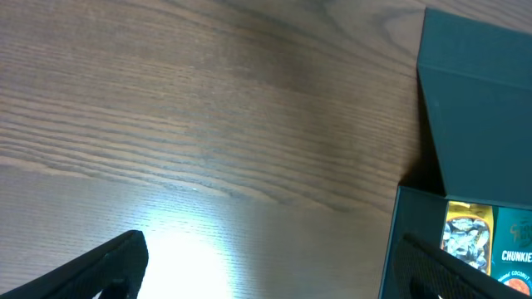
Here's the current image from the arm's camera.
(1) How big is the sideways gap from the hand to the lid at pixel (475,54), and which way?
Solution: Right 11.5 inches
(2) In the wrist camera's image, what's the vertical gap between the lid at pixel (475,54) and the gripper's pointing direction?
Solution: Up 1.1 inches
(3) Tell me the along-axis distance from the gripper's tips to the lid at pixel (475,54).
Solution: About 12.9 inches
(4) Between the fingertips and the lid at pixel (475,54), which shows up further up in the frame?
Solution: The lid at pixel (475,54)
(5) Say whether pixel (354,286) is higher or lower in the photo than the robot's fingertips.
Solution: Lower
